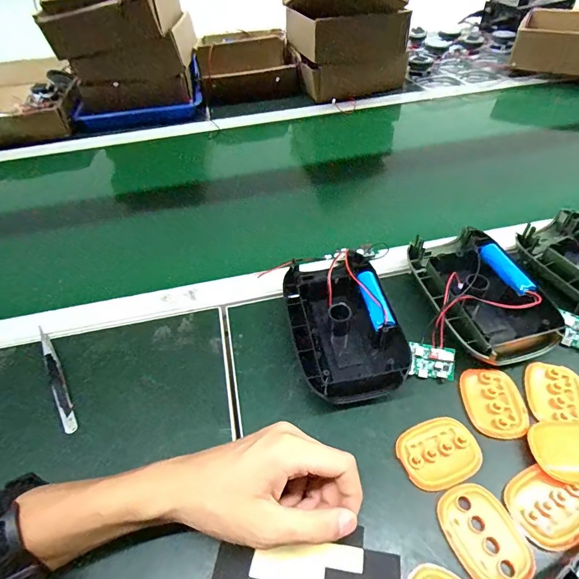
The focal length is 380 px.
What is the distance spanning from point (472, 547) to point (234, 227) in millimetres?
636

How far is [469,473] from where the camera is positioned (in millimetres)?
294

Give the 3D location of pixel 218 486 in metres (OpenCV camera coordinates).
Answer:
(-0.045, 0.126, 0.246)

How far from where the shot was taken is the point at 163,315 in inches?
16.10

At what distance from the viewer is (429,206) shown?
95.9 centimetres

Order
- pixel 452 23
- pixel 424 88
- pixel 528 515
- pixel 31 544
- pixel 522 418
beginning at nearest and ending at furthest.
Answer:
pixel 31 544
pixel 528 515
pixel 522 418
pixel 424 88
pixel 452 23

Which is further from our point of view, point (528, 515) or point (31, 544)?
point (528, 515)

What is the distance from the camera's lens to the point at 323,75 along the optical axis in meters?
0.751

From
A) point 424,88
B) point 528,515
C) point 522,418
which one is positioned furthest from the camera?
point 424,88

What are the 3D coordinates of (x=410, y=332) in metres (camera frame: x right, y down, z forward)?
(0.142, 0.050, 0.450)

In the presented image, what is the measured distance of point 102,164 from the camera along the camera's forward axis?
30.93 inches

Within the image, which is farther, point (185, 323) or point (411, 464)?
point (185, 323)

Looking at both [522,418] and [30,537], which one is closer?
[30,537]

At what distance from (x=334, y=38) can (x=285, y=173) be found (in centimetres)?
25.7

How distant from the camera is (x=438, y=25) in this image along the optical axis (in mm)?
1040

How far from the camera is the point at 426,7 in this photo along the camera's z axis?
1.099m

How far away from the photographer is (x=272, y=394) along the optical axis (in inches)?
13.94

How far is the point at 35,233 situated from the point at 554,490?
2.445 ft

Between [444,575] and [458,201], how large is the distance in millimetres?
872

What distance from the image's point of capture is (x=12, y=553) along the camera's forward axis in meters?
0.231

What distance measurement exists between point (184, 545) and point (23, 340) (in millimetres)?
257

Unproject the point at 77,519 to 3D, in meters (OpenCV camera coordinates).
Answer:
(-0.131, 0.142, 0.238)

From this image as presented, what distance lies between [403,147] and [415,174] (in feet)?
0.252
